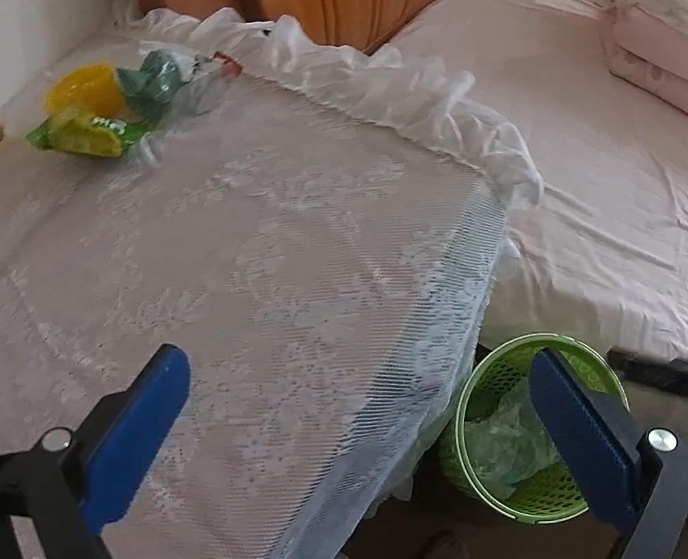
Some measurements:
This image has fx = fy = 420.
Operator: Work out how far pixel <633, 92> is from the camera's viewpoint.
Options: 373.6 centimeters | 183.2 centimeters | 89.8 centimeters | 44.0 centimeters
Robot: 89.8 centimeters
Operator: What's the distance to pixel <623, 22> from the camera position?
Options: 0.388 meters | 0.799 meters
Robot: 0.799 meters
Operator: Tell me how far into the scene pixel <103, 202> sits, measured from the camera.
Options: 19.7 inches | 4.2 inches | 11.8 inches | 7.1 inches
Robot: 11.8 inches
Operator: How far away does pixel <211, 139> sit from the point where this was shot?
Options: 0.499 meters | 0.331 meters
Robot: 0.331 meters
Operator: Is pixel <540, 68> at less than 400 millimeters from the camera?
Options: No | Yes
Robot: No
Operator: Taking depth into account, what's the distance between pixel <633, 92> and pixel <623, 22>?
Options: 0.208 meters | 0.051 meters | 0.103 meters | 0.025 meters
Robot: 0.208 meters
